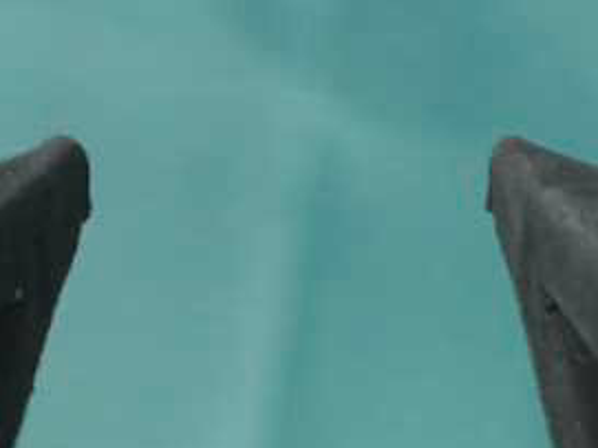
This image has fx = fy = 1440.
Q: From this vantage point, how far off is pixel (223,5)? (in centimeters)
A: Around 26.3 centimeters.
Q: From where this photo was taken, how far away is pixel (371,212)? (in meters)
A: Depth: 0.252 meters.
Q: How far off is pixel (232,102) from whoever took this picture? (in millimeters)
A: Close to 259 millimeters.
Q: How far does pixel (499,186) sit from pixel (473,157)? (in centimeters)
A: The distance is about 10.8 centimeters.
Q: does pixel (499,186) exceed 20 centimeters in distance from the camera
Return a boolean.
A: False
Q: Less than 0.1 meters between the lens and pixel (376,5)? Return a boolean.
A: False
